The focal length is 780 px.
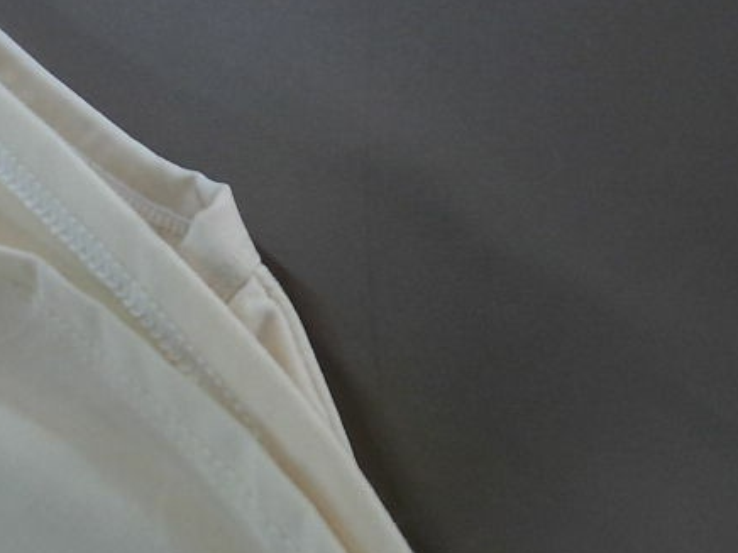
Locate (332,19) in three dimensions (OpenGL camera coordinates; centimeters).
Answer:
(-1.0, 7.0, -21.3)

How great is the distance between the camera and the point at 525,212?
0.204 meters

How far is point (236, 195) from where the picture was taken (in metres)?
0.213

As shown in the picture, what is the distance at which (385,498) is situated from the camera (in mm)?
205

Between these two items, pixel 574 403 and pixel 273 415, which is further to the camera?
pixel 574 403

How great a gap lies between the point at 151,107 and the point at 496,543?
150 mm

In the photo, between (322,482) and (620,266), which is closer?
(322,482)

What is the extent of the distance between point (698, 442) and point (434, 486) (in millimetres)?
66

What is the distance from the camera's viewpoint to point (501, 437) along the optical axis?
20.2 centimetres

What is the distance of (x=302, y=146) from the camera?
0.212m

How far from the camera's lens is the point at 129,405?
0.592ft

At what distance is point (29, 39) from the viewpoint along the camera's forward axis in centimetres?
22.2

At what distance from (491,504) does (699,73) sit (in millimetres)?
120

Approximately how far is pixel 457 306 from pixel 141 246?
8.2 cm

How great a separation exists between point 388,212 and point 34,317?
9.3 cm

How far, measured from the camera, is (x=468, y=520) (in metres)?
0.202

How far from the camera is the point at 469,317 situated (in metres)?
0.205

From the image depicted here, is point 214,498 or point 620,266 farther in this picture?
point 620,266

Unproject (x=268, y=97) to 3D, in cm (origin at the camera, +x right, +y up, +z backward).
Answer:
(-2.8, 4.9, -21.3)

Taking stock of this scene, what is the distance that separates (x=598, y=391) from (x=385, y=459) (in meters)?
0.057

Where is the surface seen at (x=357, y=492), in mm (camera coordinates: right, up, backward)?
(-2, -48, -171)
